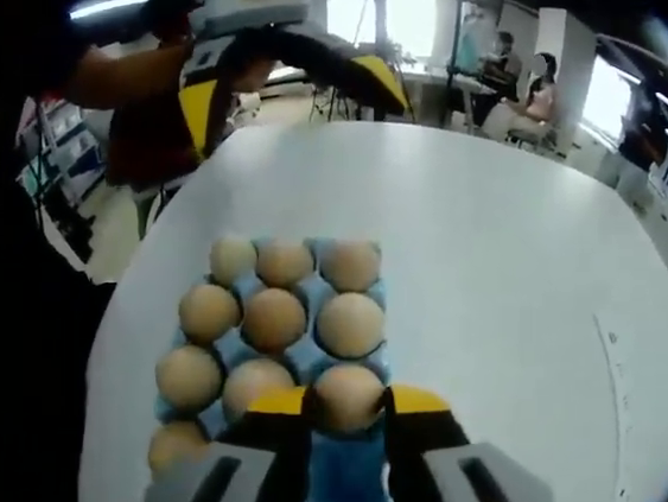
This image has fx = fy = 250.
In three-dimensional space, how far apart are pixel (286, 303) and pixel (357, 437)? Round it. Straight line: 3 in.
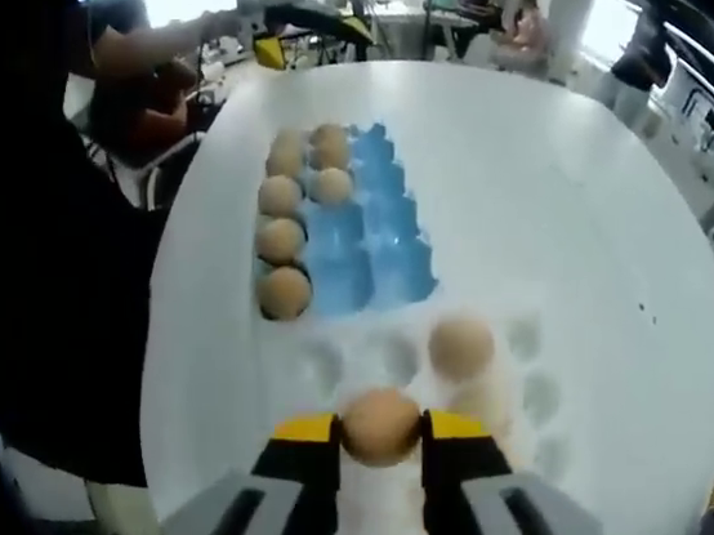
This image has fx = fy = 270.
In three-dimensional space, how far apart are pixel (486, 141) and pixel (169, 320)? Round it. Straight line: 18 in.
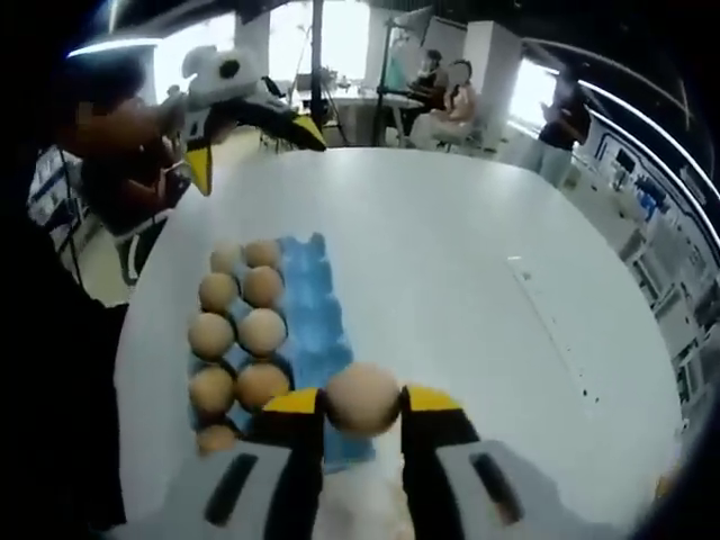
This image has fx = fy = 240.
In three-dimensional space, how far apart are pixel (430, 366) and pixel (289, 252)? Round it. Straight line: 7 in.
